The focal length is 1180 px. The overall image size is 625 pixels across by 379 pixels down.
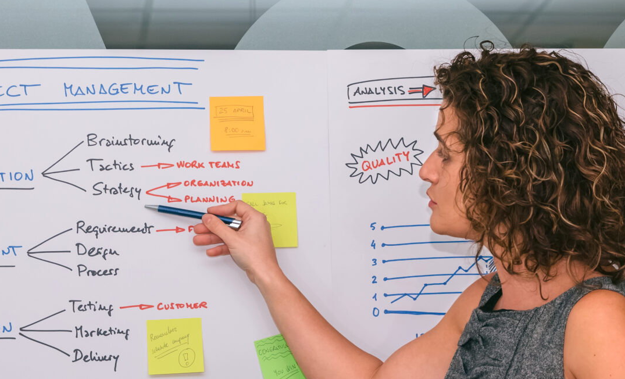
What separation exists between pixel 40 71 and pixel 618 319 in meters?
1.14

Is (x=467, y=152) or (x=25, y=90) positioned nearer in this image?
(x=467, y=152)

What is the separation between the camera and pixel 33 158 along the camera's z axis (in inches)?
82.6

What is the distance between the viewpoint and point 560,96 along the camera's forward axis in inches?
61.5

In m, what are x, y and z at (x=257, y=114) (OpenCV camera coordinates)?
(-0.09, -0.13, 2.11)

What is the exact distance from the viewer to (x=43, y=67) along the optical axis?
2123mm

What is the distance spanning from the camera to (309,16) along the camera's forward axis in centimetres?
217

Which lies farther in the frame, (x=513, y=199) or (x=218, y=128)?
(x=218, y=128)

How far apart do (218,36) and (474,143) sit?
0.71m

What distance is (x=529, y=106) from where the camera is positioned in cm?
157

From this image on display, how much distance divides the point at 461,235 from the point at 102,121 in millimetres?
730

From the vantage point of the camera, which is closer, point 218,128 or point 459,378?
point 459,378

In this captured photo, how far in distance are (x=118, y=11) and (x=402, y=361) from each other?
2.67 feet

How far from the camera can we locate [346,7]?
2178 millimetres

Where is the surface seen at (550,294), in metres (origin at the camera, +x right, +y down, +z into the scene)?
(0.32, 0.14, 1.57)

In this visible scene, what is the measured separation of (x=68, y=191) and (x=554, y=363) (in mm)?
973

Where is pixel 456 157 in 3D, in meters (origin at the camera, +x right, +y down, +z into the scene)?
(0.20, -0.04, 1.66)

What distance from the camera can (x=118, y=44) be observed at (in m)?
2.14

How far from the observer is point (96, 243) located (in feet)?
6.81

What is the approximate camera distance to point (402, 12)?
2188 millimetres

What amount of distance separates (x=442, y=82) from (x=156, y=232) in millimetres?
637
